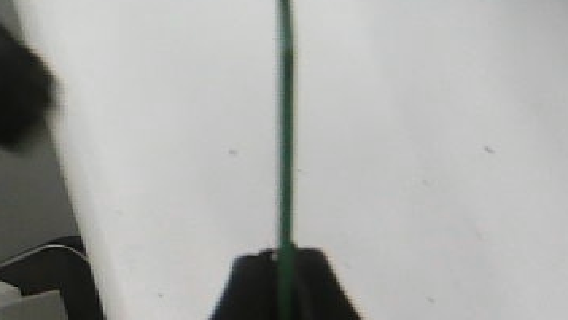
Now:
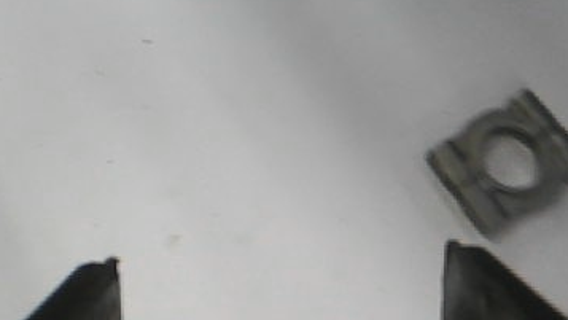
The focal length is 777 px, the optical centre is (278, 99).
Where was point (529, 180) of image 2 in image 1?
out of view
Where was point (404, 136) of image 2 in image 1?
out of view
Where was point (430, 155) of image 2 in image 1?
out of view
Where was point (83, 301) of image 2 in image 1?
on the gripper
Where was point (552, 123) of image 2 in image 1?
out of view
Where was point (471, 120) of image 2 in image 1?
out of view
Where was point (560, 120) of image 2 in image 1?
out of view
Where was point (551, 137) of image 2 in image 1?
out of view
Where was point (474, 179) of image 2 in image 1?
out of view
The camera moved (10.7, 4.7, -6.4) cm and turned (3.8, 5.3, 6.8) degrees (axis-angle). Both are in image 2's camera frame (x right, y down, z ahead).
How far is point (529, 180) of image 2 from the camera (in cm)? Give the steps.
Match in image 1: out of view, so can't triangulate
Estimated depth ≈ 30.5 cm
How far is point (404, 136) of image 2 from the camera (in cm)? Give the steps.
Match in image 1: out of view, so can't triangulate
Estimated depth ≈ 31.8 cm
